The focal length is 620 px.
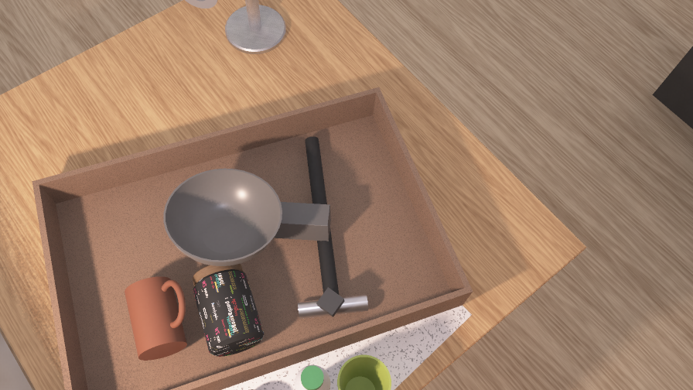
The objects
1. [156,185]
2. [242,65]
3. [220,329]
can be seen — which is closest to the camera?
[220,329]

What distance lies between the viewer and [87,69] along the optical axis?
1.188 metres

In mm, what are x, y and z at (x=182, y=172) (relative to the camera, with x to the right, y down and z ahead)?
(-290, -40, 1096)

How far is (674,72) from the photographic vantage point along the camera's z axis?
1.876 m

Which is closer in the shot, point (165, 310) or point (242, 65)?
point (165, 310)

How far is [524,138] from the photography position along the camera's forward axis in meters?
1.899

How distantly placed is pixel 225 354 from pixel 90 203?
0.365 meters

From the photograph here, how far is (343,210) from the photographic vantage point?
107.7 centimetres

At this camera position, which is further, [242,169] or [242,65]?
[242,65]

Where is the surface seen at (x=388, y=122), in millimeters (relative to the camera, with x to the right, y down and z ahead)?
(74, -126, 1082)

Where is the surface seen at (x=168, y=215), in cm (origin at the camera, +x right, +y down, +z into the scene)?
(-26.9, 3.1, 93.4)

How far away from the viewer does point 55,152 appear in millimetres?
1105

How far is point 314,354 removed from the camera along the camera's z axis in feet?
3.114

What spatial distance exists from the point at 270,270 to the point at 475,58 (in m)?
1.281

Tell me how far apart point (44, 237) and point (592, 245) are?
1.409 m

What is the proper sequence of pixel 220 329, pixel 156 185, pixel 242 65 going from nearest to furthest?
pixel 220 329 < pixel 156 185 < pixel 242 65

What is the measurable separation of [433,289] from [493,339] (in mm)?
684

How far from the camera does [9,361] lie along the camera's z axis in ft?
4.895

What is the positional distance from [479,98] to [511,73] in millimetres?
154

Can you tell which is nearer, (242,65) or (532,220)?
(532,220)

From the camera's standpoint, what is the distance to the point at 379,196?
42.98 inches

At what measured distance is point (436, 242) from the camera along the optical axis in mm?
1018

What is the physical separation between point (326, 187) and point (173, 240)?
30.2cm
